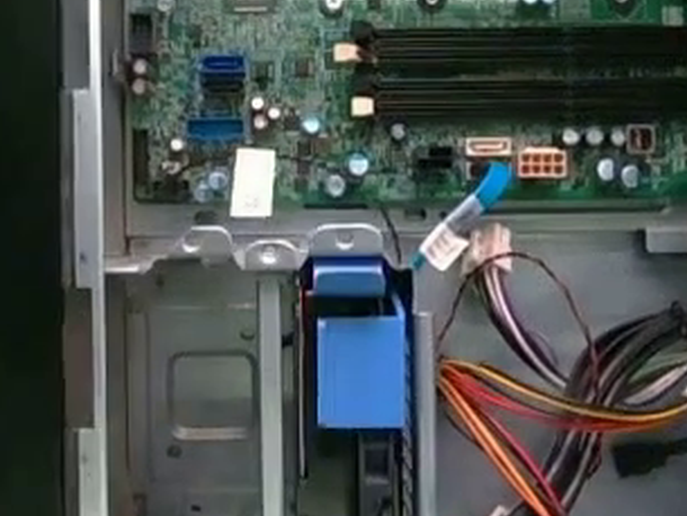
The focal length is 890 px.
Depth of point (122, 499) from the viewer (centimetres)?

The camera is 33.4 cm from point (122, 499).

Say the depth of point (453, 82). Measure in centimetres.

Roughly 34.7 cm from the viewpoint.

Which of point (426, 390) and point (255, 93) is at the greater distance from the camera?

The farther one is point (255, 93).

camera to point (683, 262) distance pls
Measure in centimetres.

Roughly 37.2 cm.

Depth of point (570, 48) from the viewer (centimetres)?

Roughly 35.0 cm from the viewpoint.

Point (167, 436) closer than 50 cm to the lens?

yes

